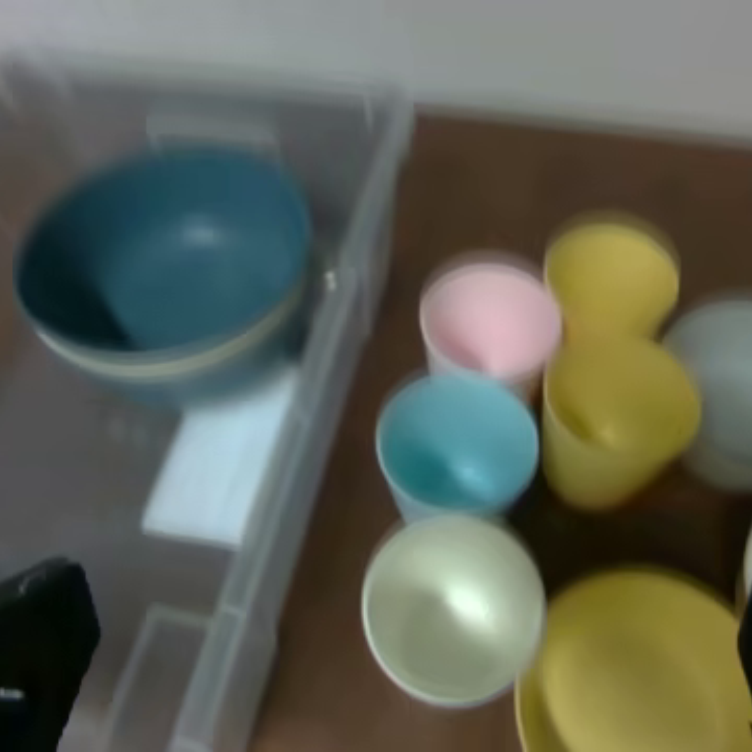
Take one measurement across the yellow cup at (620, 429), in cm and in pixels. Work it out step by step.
Real span ≈ 9.0 cm
Edges: (620, 339), (620, 504)
Span in the image = 504 − 339 = 165 px
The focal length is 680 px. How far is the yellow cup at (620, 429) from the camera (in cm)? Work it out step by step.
Distance from the camera = focal length × real span / span in the image = 680 × 9.0 / 165 = 37.1 cm
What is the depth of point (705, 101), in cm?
55.4
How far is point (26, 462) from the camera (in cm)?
41.2
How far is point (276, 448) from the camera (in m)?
0.267
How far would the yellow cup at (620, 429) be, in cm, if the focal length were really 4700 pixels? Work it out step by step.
Distance from the camera = focal length × real span / span in the image = 4700 × 9.0 / 165 = 256.4 cm
